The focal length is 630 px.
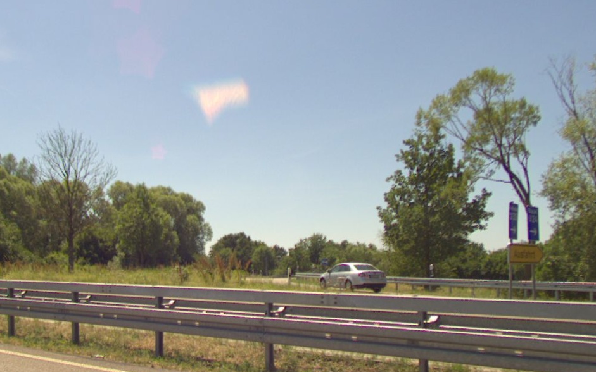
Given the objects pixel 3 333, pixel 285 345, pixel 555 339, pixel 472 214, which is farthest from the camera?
pixel 472 214

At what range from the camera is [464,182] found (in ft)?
110

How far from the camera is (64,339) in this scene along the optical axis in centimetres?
1021

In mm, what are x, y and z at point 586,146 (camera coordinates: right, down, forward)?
(10982, -1370, 27747)

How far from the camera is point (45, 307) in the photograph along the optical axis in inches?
398

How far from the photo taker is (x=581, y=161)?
28172 millimetres

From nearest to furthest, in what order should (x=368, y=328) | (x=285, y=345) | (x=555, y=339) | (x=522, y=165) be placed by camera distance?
1. (x=555, y=339)
2. (x=368, y=328)
3. (x=285, y=345)
4. (x=522, y=165)

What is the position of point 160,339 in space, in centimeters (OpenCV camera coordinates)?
(-216, 235, 964)

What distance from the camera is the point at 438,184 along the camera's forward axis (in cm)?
3497

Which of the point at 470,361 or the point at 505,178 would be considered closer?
the point at 470,361

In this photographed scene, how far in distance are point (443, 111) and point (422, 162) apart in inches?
259

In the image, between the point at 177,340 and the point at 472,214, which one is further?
the point at 472,214

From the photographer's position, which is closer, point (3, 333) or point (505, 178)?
point (3, 333)

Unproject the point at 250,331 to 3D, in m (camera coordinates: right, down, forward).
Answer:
(-0.59, 1.75, 7.75)

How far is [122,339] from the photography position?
9962 mm

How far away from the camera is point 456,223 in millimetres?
34333

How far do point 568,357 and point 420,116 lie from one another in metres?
25.6

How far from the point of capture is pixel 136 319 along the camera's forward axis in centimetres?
881

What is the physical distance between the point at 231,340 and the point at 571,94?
23.9m

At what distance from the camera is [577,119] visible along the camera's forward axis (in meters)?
28.8

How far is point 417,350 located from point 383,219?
33.3 meters

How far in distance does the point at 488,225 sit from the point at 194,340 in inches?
1129

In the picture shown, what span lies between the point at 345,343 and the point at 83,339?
5206mm
